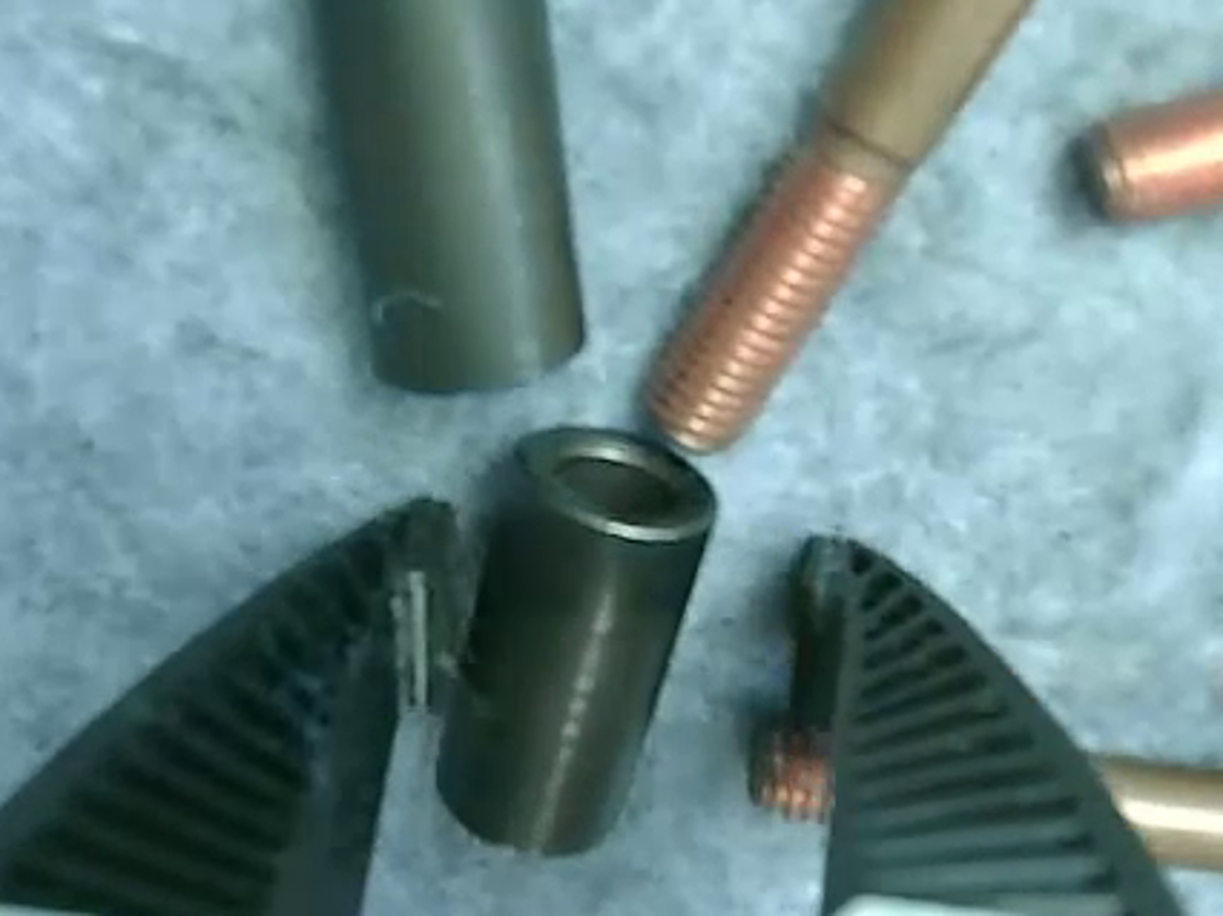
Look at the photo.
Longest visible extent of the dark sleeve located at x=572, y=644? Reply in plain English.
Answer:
38 millimetres end to end.
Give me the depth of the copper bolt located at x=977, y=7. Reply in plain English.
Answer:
About 94 millimetres.
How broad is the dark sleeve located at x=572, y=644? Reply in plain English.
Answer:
Around 17 millimetres across.
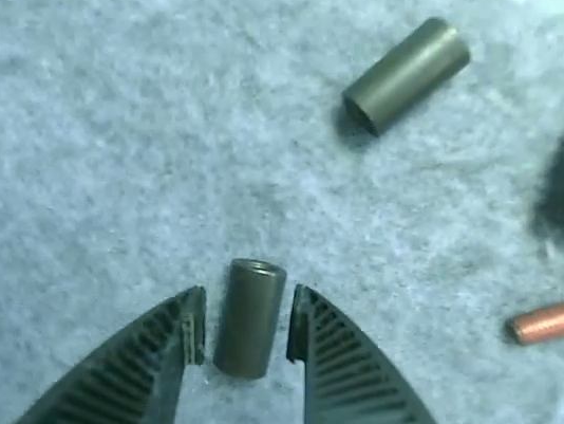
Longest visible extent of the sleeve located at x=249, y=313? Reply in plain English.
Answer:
36 millimetres end to end.
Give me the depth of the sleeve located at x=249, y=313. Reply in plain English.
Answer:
About 146 millimetres.
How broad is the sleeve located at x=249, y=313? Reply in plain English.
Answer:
Around 17 millimetres across.
